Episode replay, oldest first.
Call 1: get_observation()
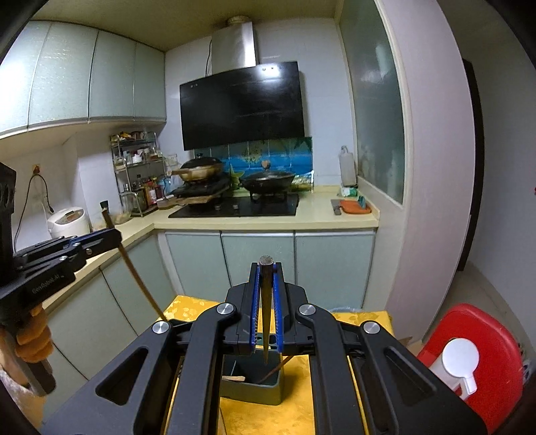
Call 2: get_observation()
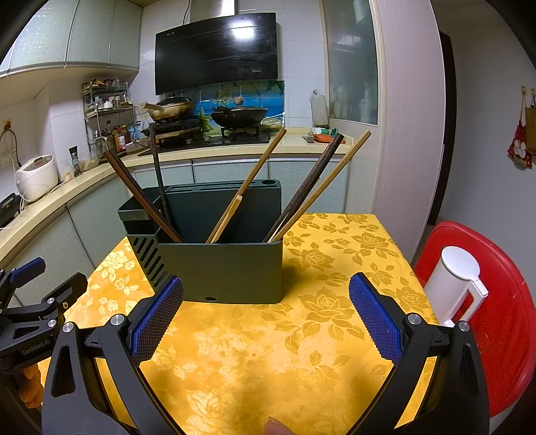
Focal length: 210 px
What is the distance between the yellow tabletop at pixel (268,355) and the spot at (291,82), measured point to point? 1467 millimeters
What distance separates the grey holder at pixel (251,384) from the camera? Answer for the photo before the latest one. 239 millimeters
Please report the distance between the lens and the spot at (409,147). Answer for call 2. 574 millimeters
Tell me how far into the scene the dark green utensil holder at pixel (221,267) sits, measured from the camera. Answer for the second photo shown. 250 millimeters
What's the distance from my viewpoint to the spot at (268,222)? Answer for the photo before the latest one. 942 millimeters
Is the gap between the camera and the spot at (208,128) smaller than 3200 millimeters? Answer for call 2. Yes
